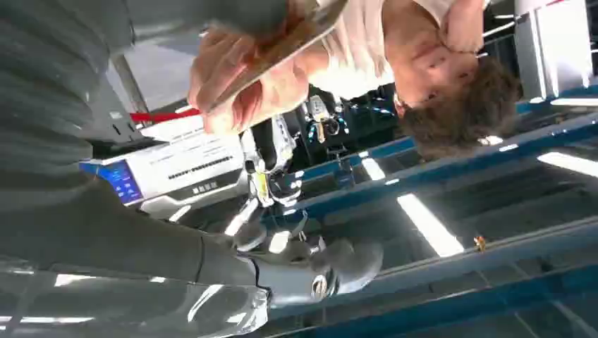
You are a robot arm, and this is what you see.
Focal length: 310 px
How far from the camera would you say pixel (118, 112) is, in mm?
The depth is 1222 millimetres.

